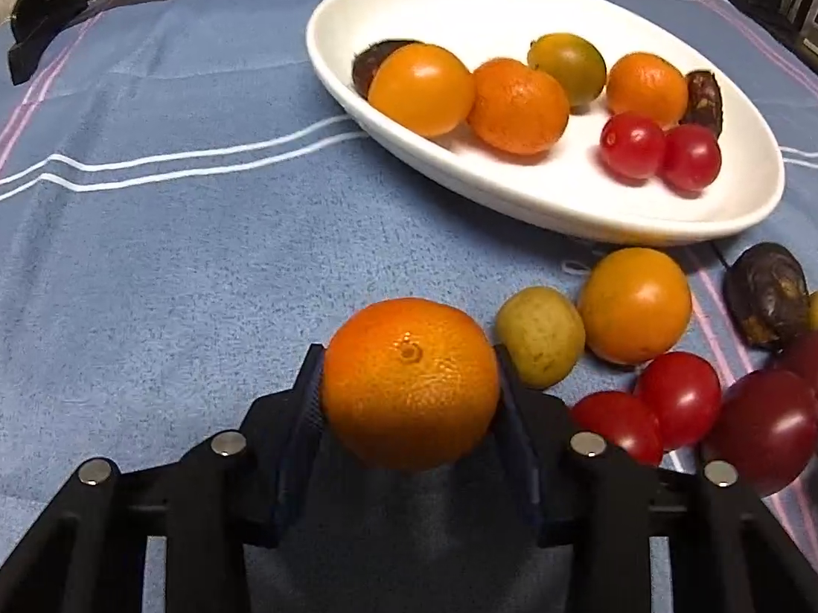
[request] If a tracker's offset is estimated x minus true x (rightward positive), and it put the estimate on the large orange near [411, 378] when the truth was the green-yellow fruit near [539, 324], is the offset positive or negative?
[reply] negative
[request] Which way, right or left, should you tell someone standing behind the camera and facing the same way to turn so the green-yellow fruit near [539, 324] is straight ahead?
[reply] right
